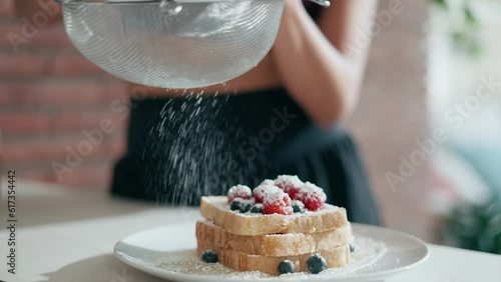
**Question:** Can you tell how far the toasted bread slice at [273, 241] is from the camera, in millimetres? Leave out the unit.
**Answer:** 955

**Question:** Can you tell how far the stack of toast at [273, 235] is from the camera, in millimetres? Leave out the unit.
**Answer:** 960

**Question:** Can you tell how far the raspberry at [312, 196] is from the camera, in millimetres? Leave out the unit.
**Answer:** 1007

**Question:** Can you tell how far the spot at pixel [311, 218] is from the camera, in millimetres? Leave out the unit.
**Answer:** 975

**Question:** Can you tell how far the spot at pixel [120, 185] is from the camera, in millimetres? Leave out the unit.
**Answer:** 1387

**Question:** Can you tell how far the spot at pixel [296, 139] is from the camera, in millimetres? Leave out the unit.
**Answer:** 1352

